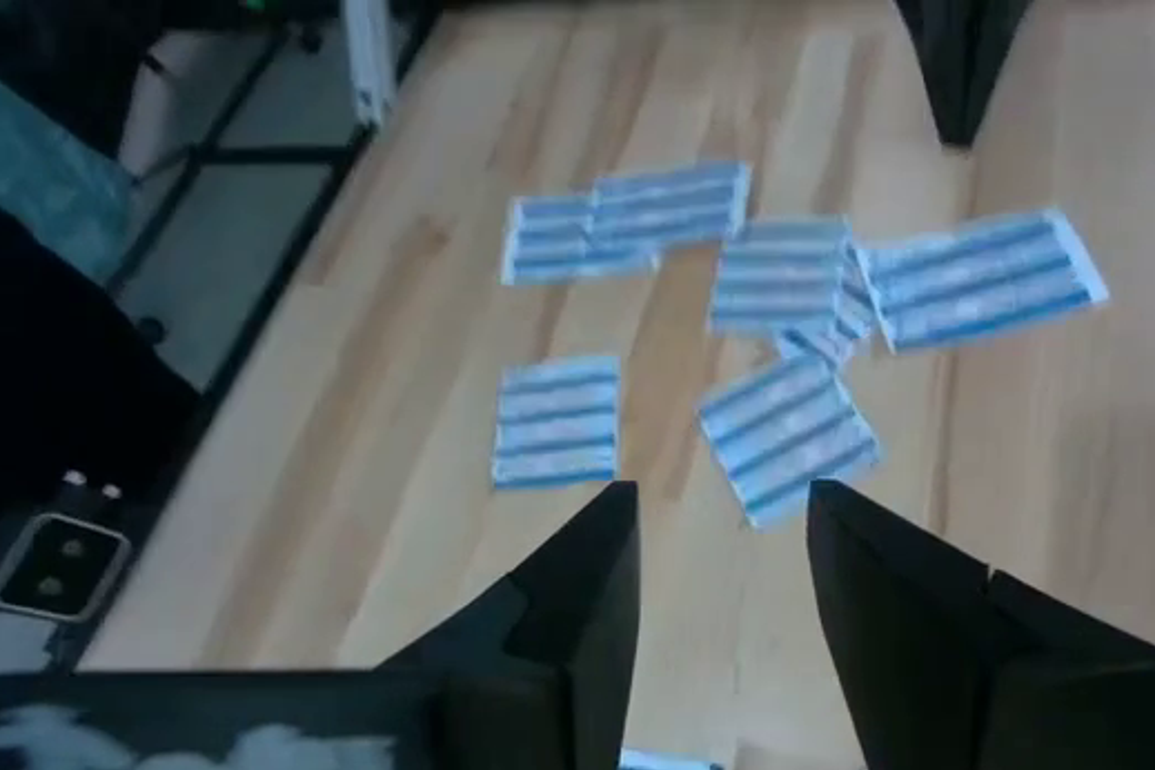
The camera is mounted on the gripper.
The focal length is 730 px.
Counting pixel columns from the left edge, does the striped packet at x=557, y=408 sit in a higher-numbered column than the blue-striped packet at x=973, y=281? no
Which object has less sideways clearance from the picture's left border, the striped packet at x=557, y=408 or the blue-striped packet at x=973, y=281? the striped packet
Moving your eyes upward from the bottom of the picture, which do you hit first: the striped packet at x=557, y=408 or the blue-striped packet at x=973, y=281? the striped packet
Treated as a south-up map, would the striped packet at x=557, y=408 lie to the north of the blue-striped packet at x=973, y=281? yes
